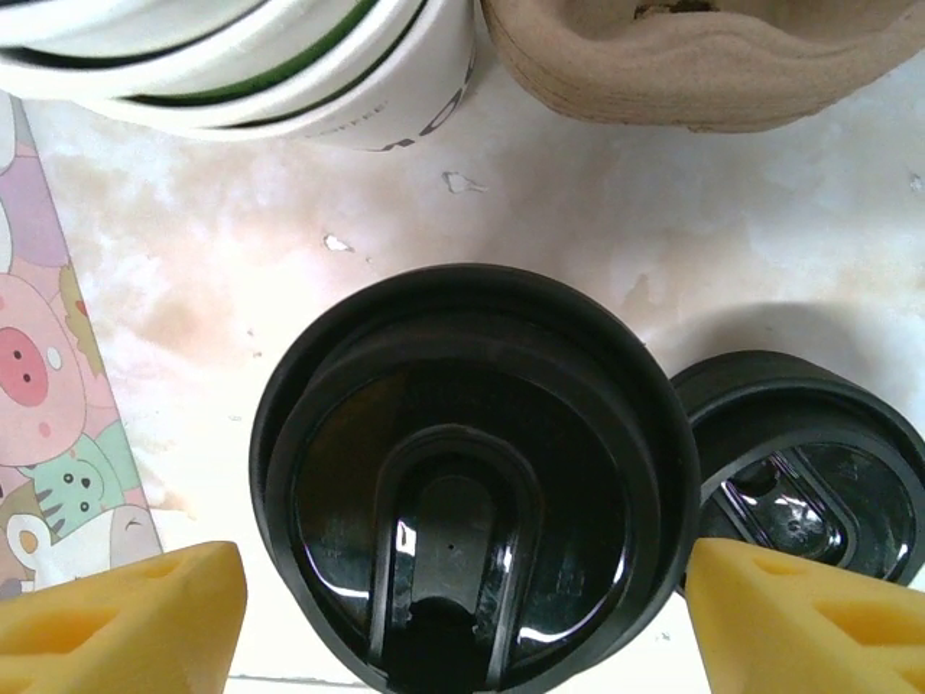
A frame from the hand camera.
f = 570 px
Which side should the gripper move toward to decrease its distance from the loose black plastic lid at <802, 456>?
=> right
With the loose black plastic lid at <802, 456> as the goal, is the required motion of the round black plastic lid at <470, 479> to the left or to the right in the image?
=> right
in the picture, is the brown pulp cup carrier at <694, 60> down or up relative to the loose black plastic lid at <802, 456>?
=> up
